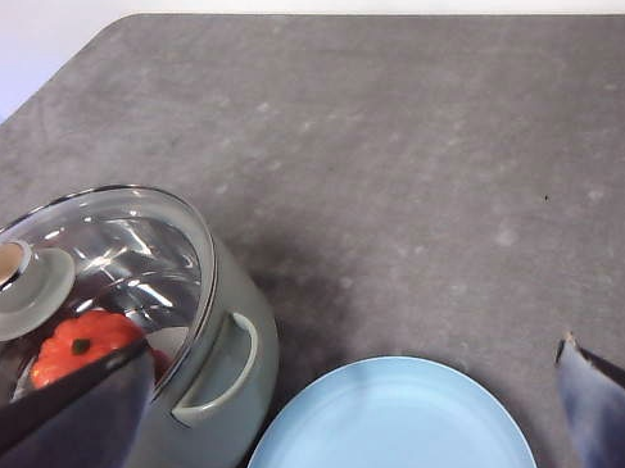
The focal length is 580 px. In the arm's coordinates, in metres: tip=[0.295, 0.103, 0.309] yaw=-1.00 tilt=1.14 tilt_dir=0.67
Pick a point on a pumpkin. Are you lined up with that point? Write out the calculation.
Pumpkin: pixel (87, 342)
Where the gripper would land, going straight down: below the picture
Gap right in the picture ~ -0.229 m
Gap up in the picture ~ 0.153 m
Picture right, in the arm's axes = (cos(yaw), sin(yaw)) = (cos(-1.00), sin(-1.00)) = (0.540, -0.841)
Picture up, in the arm's axes = (-sin(yaw), cos(yaw)) = (0.841, 0.540)
Move = gap right * picture right + gap up * picture up = -0.229 * (0.540, -0.841) + 0.153 * (0.841, 0.540) = (0.005, 0.275) m
New position = tip + move = (0.295, 0.103) + (0.005, 0.275) = (0.300, 0.378) m
Length of the move = sqrt(0.005**2 + 0.275**2) = 0.275 m
Lined up (within 0.02 m)? 0.275 >= 0.02, so no
